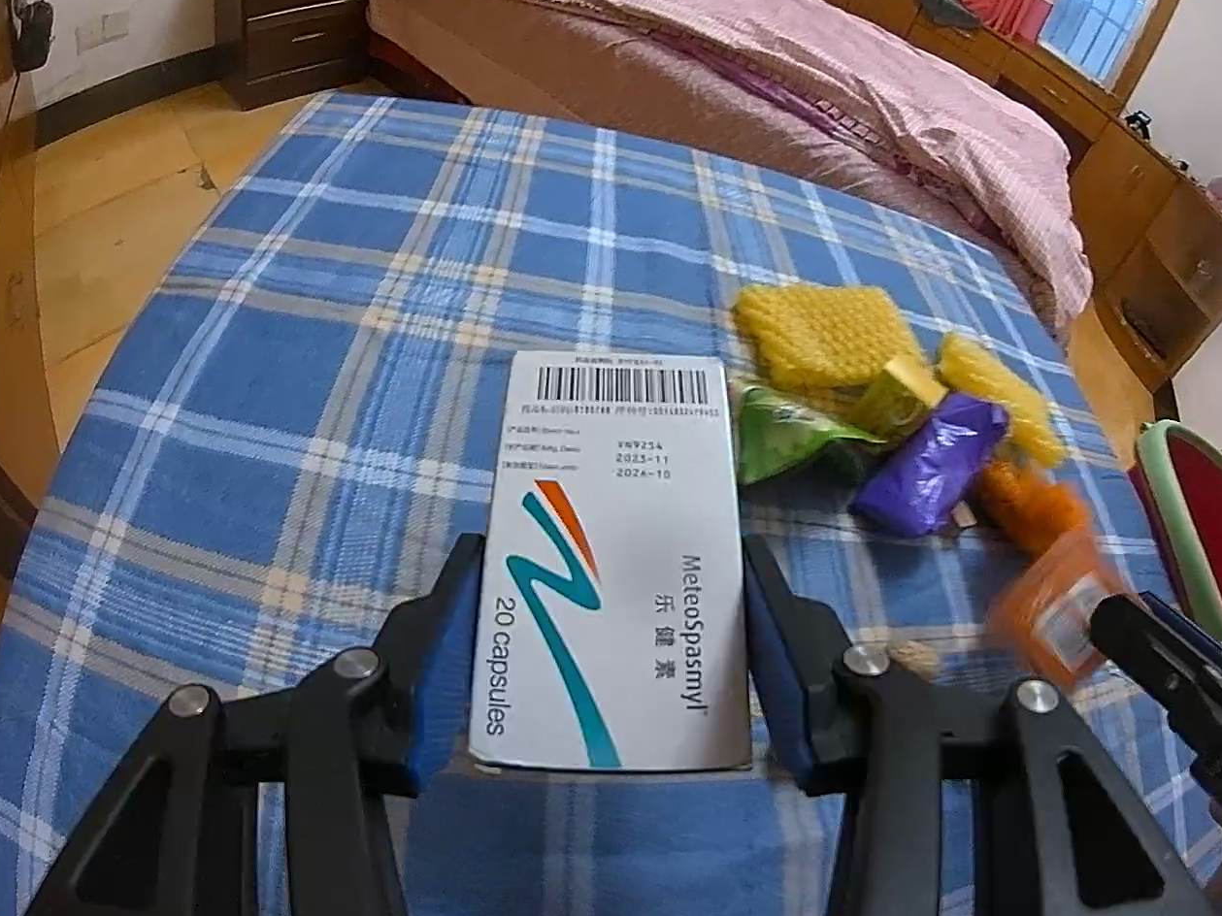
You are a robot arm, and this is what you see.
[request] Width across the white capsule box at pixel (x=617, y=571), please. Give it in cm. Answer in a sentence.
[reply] The white capsule box at pixel (x=617, y=571) is roughly 4.8cm across.
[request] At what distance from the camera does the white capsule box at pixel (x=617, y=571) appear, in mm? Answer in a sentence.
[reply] In this image, the depth of the white capsule box at pixel (x=617, y=571) is roughly 105mm.
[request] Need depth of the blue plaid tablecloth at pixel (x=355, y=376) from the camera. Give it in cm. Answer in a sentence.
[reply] Measured from the camera, the blue plaid tablecloth at pixel (x=355, y=376) is 19.9cm away.
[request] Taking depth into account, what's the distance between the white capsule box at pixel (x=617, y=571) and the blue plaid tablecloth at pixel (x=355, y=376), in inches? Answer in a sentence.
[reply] In the real scene, the white capsule box at pixel (x=617, y=571) and the blue plaid tablecloth at pixel (x=355, y=376) are separated by 5.5in, point to point.
